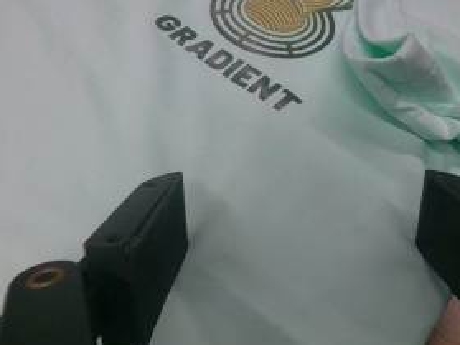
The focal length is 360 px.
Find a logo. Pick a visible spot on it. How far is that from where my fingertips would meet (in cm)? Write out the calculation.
Where the fingertips would meet: at (296, 190), depth ≈ 11.2 cm
Logo: at (272, 10), depth ≈ 14.1 cm
Forward = object depth − fingertip depth = 14.1 − 11.2 = 2.9 cm
Right of the fingertips ≈ -0.7 cm
Down from the fingertips ≈ -6.9 cm
Total distance = √(forward² + right² + down²) = √(2.9² + (-0.7)² + (-6.9)²) = 7.5 cm
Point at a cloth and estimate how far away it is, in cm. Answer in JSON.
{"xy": [289, 86], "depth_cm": 11.9}
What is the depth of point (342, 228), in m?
0.093
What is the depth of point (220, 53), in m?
0.128
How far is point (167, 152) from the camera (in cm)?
10.5
